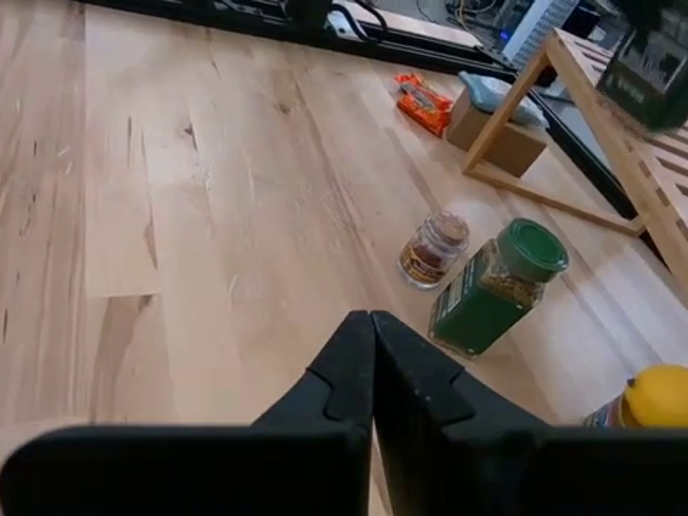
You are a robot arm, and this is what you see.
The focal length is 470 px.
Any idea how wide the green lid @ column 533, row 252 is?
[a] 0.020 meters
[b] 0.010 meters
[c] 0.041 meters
c
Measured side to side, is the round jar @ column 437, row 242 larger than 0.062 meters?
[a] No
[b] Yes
a
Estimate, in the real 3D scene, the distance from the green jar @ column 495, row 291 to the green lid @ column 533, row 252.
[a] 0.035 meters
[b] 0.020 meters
a
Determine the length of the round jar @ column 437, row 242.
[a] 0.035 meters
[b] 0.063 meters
b
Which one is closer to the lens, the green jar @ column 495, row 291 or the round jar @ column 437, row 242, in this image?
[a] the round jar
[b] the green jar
b
